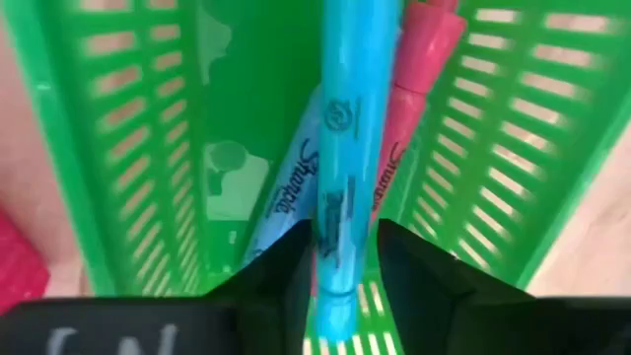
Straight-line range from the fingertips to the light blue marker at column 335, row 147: 4.3 centimetres.
